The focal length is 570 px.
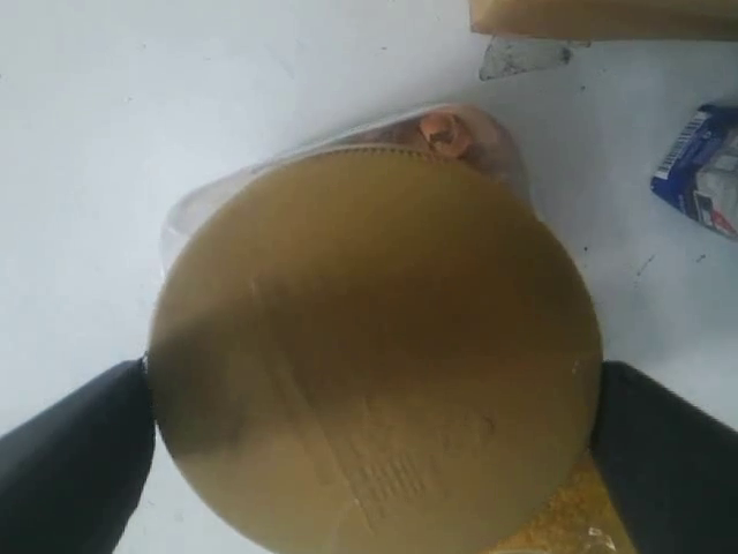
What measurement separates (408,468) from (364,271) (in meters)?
0.042

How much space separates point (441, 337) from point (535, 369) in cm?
2.0

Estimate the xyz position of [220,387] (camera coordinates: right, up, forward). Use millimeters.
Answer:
(-28, -26, 110)

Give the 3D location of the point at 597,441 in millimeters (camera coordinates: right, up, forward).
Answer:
(47, -39, 117)

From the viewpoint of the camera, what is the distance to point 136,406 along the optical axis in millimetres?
110

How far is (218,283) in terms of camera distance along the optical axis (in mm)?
106

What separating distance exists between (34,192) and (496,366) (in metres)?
0.255

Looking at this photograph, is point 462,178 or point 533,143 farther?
point 533,143

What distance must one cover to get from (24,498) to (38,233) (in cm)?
23.7

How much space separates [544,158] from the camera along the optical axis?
26.6 centimetres

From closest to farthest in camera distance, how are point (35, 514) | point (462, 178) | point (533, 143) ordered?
point (35, 514) < point (462, 178) < point (533, 143)

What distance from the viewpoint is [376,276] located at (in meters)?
0.105

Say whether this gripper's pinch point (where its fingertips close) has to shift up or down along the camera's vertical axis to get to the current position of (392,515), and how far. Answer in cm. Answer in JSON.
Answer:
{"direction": "down", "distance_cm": 2.3}

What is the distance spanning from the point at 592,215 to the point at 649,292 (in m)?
0.049

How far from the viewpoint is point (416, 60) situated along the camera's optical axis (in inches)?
10.17

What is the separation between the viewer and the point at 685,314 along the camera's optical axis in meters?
0.280

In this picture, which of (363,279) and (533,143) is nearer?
(363,279)

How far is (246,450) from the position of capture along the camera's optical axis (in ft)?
0.372

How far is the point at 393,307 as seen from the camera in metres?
0.106

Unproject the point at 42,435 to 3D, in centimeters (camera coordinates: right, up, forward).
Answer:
(-4.9, -2.8, 8.6)

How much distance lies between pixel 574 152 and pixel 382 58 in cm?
9.9

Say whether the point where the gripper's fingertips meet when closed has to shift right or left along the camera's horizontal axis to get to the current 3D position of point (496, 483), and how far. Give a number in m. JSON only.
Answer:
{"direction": "right", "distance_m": 0.024}

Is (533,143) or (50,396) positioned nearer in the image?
(533,143)

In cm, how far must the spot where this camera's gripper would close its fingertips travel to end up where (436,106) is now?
17.1

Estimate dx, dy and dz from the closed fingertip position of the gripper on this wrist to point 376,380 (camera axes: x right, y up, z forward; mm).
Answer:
(0, 7, -10)

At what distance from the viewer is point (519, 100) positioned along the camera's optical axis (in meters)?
0.261

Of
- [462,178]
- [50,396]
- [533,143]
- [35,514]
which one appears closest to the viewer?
[35,514]
